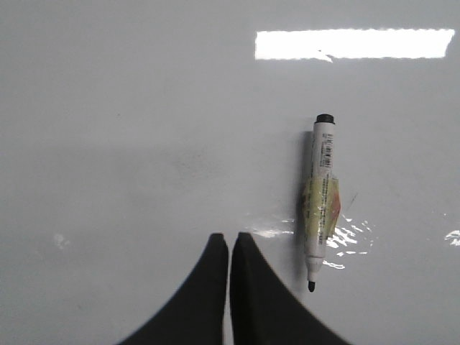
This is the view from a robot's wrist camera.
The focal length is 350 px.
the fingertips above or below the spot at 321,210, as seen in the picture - Below.
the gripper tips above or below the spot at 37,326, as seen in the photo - Above.
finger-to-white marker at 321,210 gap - 15 cm.
